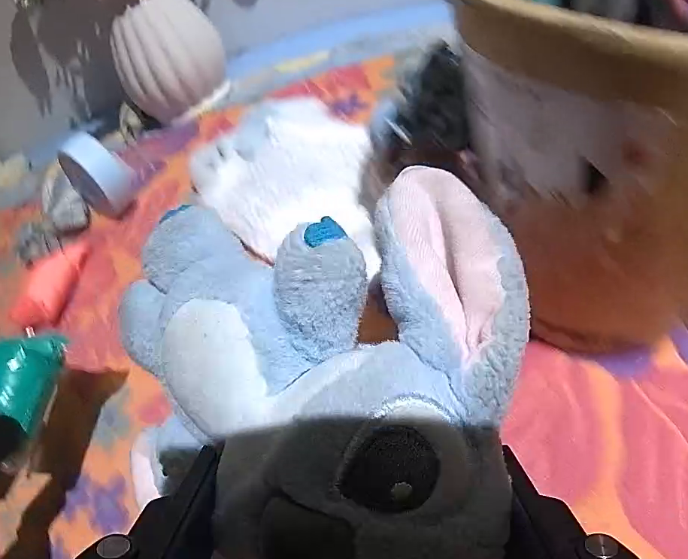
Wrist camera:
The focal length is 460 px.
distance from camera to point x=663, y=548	10.0 centimetres
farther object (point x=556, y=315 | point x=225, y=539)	Point x=556, y=315
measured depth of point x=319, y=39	40.8 centimetres
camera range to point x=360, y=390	8.9 centimetres
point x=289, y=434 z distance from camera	8.7 centimetres
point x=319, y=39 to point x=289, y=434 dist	41.7 centimetres
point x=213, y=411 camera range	10.0 centimetres
